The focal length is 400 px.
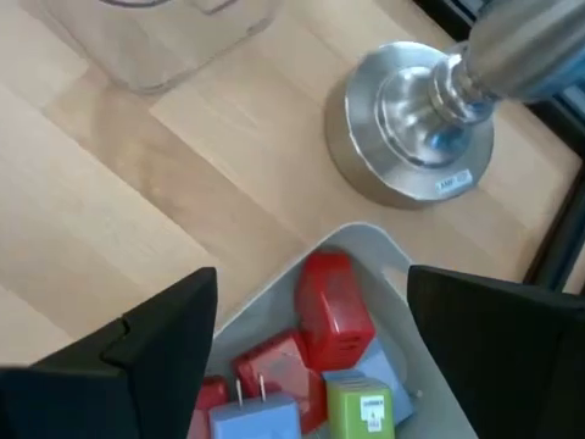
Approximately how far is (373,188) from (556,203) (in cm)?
19.5

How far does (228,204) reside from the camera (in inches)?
10.95

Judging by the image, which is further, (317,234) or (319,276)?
(317,234)

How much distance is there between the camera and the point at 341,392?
0.22 m

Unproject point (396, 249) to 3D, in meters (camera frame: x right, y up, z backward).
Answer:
(0.057, -0.016, -0.219)

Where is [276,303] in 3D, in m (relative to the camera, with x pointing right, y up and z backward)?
(-0.012, -0.057, -0.272)

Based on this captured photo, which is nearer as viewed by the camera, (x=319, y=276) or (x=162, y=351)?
(x=162, y=351)

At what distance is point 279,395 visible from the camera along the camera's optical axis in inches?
8.80

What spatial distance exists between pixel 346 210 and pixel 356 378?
4.82 inches

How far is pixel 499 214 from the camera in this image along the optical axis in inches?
13.59

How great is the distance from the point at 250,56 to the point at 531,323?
0.939 ft

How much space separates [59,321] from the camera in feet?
0.77

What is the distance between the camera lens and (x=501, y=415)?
7.2 centimetres

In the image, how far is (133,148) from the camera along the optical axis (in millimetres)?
265

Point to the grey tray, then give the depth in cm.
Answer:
[372, 244], 22.4 cm

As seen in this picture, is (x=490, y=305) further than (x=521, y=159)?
No

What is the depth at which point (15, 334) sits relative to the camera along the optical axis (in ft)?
0.74

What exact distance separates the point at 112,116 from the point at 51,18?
80mm
